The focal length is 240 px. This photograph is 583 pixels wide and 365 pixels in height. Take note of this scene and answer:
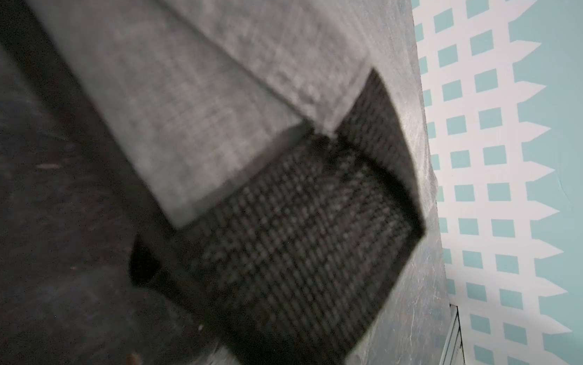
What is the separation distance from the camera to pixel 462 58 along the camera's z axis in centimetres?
41.2

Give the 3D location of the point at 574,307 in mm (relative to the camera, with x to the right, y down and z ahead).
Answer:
(440, 182, 359)

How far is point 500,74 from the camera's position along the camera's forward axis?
38.0cm

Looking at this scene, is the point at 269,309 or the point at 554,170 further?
the point at 554,170

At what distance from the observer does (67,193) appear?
7.5cm

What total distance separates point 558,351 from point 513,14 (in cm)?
51.4

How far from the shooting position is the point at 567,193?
1.140ft

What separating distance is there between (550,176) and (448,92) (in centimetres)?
20.0

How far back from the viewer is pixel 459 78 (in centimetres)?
41.8

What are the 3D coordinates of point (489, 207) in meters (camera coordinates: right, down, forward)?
(0.354, 0.041, 0.413)

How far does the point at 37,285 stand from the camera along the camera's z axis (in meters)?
0.070

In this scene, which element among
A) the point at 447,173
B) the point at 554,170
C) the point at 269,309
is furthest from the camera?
the point at 447,173

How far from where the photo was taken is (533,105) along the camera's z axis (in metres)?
0.359

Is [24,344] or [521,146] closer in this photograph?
[24,344]

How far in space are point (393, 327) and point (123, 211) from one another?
270mm

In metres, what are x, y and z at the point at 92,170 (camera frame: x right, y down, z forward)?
(-0.066, -0.004, 0.079)

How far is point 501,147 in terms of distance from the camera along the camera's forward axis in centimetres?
39.1

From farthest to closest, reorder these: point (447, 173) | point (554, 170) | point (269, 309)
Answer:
point (447, 173), point (554, 170), point (269, 309)

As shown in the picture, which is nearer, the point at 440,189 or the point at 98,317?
the point at 98,317

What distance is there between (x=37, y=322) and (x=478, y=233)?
55.5 cm

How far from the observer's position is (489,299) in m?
0.432

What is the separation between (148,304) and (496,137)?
20.50 inches
